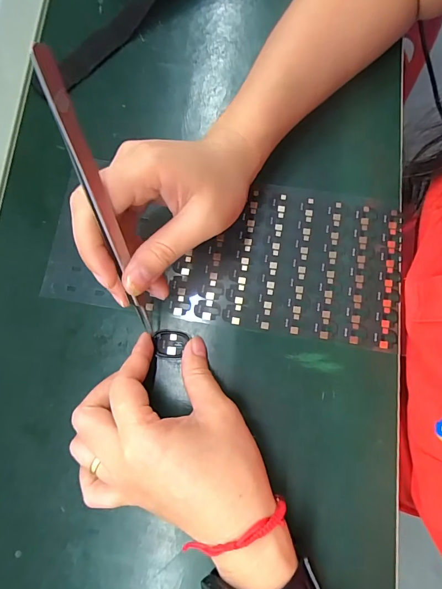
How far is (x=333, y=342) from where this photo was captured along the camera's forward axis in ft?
0.83

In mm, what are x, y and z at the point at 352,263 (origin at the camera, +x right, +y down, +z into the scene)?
(96, -22, 265)

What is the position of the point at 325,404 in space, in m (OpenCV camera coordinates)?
(0.071, 0.074, 0.246)

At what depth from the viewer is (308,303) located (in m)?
0.26

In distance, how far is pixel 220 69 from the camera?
0.30 m

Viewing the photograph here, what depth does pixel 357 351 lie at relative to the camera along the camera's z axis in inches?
9.94

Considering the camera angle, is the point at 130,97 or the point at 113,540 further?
the point at 130,97

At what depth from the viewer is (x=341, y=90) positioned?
0.902ft

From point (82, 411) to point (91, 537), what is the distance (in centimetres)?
8.8

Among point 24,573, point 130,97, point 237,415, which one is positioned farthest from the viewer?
point 130,97

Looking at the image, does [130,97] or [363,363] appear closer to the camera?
[363,363]

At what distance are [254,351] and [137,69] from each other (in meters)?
0.24

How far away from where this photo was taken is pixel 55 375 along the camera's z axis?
9.97 inches

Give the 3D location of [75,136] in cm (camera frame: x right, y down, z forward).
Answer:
(-6.2, -6.7, 15.5)

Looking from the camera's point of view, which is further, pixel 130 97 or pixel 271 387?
pixel 130 97

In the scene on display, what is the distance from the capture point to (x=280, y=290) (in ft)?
0.86

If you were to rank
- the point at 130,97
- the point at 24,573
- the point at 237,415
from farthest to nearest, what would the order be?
the point at 130,97
the point at 24,573
the point at 237,415

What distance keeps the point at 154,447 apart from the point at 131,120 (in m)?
0.24

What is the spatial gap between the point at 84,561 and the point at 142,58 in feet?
1.21

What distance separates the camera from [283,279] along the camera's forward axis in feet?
0.86

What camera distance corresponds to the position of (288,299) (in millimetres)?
261

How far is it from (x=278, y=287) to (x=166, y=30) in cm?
23.8

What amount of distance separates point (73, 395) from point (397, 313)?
0.762 ft
